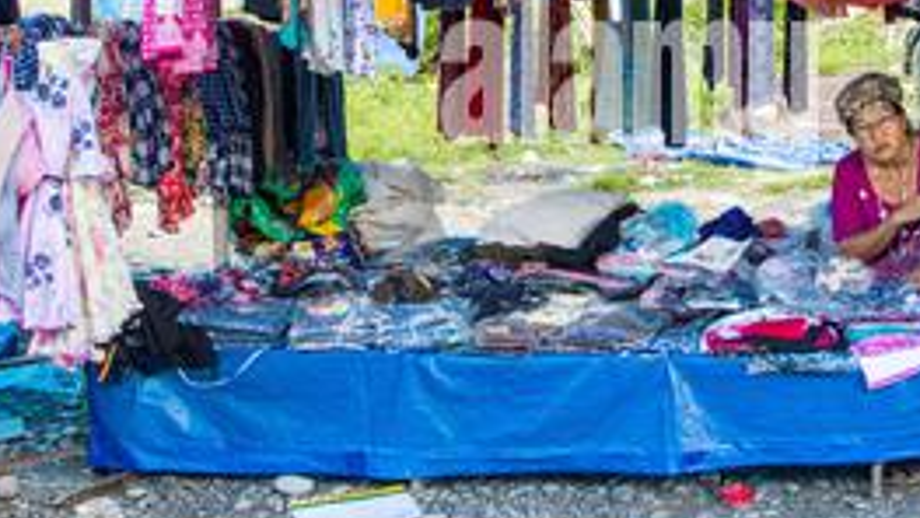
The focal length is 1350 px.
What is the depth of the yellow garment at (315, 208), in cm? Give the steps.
Opposite edges: (319, 178), (319, 238)
Real size ≈ 25.3 cm
Apparent size = 238 − 178 = 60 px
Depth = focal length × real size / apparent size = 1350 × 25.3 / 60 = 569.2 cm
